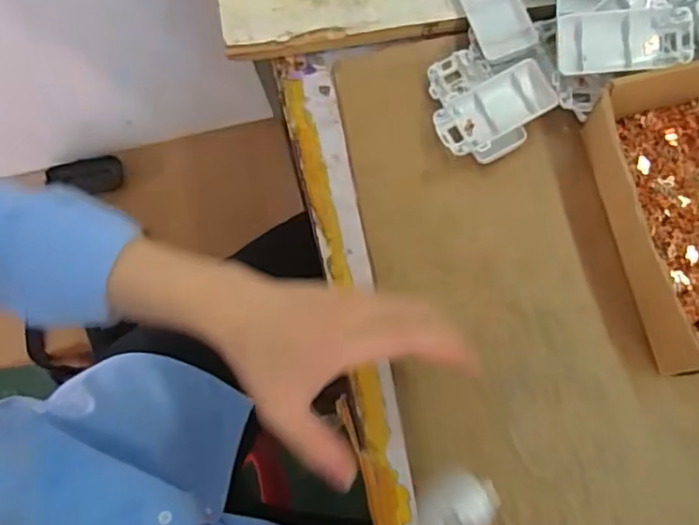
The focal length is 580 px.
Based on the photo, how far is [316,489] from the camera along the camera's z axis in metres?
0.874

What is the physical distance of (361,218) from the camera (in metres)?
0.464

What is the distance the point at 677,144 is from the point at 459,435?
0.920 feet

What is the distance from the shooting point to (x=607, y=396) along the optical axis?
40.3cm

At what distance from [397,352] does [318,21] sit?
310 mm

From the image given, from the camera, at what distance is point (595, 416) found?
0.400 m

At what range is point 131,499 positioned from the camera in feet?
1.540

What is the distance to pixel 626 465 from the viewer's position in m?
0.385

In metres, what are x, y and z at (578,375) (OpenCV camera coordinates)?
(0.171, 0.084, 0.412)

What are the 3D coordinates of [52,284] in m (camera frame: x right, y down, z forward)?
(-0.191, 0.015, 0.394)

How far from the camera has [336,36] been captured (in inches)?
19.47

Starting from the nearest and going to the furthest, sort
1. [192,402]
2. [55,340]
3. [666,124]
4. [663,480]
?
[663,480] → [666,124] → [192,402] → [55,340]

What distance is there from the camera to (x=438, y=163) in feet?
1.539

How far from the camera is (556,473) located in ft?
1.286

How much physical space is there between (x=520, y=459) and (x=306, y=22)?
0.385 meters

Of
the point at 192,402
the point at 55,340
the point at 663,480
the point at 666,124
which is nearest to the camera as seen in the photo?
the point at 663,480

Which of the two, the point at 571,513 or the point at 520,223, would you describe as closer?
the point at 571,513

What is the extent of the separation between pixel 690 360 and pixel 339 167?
0.297 metres

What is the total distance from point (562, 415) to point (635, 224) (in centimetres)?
14.6

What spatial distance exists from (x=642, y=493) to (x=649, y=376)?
0.270 feet

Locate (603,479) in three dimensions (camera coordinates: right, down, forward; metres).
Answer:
(0.178, 0.152, 0.384)

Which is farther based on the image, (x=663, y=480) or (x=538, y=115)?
(x=538, y=115)

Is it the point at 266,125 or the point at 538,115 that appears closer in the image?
the point at 538,115
